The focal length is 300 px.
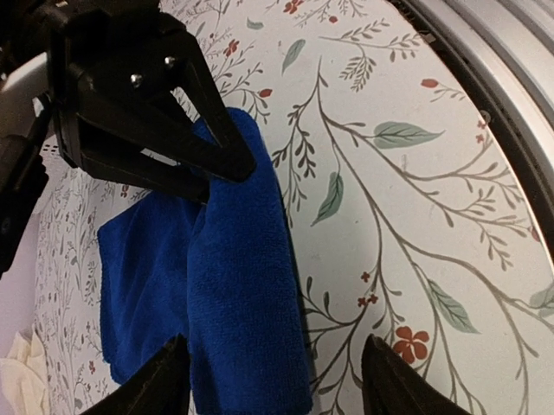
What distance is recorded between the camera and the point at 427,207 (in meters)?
0.114

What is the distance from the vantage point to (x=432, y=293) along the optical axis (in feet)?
0.341

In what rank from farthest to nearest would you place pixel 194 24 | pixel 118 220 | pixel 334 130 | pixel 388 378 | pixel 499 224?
pixel 194 24
pixel 118 220
pixel 334 130
pixel 499 224
pixel 388 378

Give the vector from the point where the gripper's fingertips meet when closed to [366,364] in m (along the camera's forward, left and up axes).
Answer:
(-0.006, -0.031, -0.003)

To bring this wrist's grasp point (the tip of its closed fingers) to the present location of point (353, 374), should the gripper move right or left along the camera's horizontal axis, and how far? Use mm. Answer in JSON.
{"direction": "right", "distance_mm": 34}

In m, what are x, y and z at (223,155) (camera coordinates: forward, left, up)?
(0.124, 0.022, 0.021)

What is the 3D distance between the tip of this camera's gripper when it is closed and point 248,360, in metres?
0.011

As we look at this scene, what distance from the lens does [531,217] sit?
8.7 centimetres

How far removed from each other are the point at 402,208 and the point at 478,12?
4.82 inches

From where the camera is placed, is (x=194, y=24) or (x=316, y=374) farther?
(x=194, y=24)

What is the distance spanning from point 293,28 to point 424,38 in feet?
0.319

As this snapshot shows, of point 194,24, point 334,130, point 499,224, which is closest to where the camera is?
point 499,224

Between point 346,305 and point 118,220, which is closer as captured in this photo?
point 346,305

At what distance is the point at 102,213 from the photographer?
0.944 ft

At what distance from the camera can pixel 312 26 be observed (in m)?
0.179

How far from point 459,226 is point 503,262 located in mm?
24

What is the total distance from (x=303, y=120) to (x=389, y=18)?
0.086m

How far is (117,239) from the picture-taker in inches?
9.20

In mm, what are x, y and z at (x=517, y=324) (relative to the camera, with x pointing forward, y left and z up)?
(80, -93, -46)

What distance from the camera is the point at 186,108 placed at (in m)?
0.238

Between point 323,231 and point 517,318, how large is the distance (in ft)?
0.315

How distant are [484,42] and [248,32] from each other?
180 mm

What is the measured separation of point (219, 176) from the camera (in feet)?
0.413

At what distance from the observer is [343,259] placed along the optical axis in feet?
0.426

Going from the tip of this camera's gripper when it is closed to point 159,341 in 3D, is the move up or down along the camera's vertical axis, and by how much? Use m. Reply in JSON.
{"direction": "down", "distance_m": 0.039}

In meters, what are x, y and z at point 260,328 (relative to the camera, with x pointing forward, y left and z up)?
(0.102, 0.005, -0.046)
